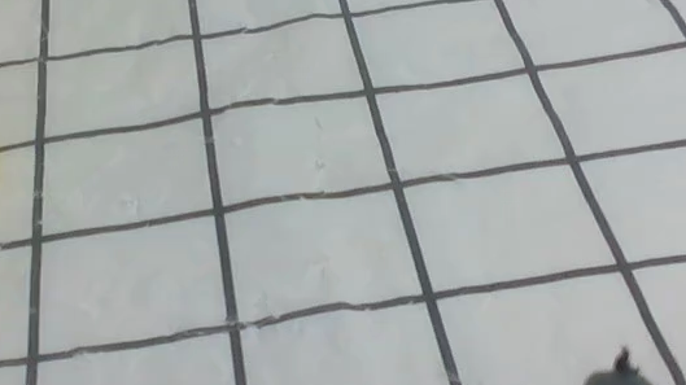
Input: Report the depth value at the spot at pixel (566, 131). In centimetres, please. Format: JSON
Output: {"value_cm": 32.3}
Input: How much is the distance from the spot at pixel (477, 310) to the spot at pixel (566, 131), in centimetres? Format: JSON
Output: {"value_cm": 6.8}
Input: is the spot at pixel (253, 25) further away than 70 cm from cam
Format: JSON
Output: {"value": false}
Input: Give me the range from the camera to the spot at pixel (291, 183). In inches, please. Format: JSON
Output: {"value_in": 12.4}
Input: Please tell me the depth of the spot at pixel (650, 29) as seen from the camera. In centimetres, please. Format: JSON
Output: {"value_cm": 35.2}
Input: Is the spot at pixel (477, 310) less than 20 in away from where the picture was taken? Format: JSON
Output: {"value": true}
